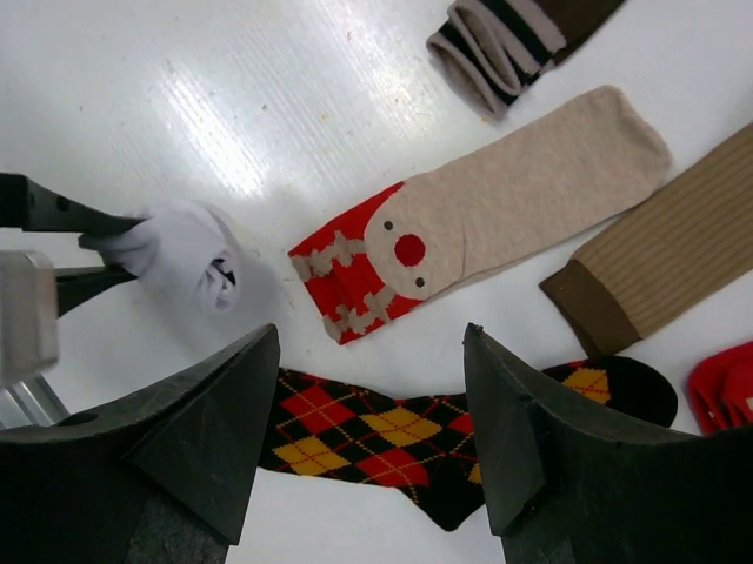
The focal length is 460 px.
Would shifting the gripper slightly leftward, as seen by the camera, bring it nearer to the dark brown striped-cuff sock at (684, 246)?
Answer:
no
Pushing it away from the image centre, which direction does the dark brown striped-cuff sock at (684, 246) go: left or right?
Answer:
right
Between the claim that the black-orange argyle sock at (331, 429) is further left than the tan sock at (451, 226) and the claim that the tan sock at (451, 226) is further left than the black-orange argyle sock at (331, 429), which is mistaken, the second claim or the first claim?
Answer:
the second claim
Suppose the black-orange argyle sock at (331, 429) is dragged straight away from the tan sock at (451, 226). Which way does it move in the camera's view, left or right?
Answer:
left
